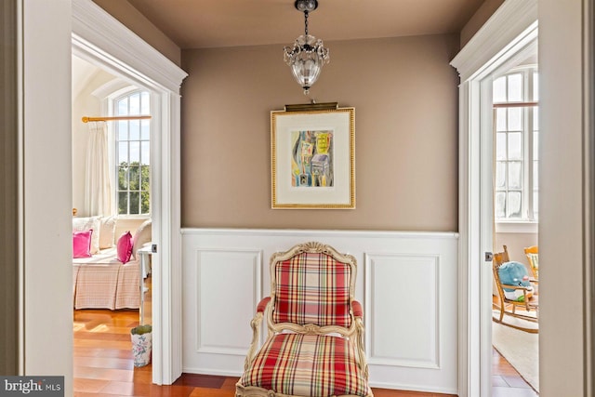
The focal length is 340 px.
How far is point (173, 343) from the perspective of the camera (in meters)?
2.59

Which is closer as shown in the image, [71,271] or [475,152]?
[71,271]

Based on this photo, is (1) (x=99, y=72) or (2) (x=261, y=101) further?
(1) (x=99, y=72)

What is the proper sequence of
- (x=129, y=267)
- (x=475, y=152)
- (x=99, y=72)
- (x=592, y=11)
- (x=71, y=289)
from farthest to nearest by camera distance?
(x=99, y=72) → (x=129, y=267) → (x=475, y=152) → (x=71, y=289) → (x=592, y=11)

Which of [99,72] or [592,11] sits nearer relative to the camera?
[592,11]

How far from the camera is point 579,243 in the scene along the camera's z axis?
23.7 inches

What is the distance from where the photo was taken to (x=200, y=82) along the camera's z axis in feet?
8.86

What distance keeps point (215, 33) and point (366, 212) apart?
66.6 inches

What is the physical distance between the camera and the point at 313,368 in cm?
167

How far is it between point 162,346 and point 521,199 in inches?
187

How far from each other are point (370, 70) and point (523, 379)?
261 cm

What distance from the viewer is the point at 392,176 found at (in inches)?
99.0

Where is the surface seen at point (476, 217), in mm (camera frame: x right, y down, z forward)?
(1203, 125, 2299)

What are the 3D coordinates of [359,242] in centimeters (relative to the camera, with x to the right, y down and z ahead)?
(46, 32, 253)

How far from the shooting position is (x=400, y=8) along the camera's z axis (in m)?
2.10

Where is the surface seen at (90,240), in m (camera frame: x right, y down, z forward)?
(-2.70, 0.55, 4.47)

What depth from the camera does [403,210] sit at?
251 cm

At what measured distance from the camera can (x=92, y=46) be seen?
1720 millimetres

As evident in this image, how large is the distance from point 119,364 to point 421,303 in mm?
2472

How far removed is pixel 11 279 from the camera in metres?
0.57

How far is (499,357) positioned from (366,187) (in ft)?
6.33

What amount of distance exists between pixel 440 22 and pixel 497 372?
265 centimetres

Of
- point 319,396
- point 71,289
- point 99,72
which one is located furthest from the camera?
point 99,72
